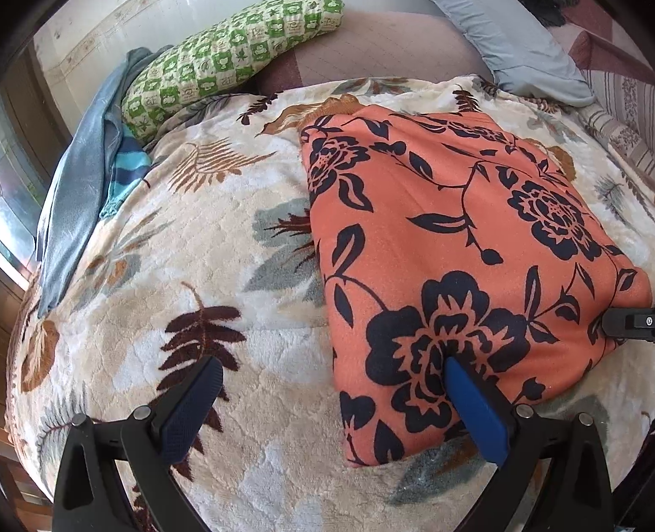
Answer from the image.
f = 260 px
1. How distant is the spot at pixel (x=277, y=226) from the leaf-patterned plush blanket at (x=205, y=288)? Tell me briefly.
Somewhere around 7.7 cm.
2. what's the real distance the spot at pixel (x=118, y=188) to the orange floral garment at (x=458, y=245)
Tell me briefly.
About 49.7 cm apart.
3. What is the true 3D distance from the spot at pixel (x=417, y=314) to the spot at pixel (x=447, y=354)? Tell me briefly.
Approximately 2.2 cm.
